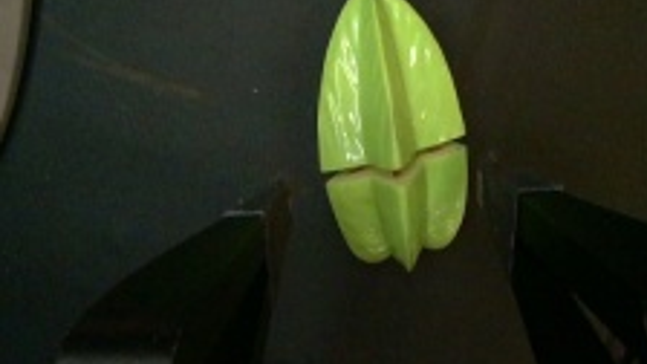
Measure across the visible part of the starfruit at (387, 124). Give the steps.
Physical span ~ 5.3 cm
Edge pixels: (319, 124), (463, 124)
Apparent span = 463 - 319 = 144 px
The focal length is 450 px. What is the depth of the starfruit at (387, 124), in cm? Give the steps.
Distance from the camera = focal length * physical span / apparent span = 450 * 5.3 / 144 = 16.6 cm
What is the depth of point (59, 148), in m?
0.186
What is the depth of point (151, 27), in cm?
17.8
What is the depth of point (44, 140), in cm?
18.5
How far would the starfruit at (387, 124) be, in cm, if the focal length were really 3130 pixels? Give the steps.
Distance from the camera = focal length * physical span / apparent span = 3130 * 5.3 / 144 = 115.2 cm
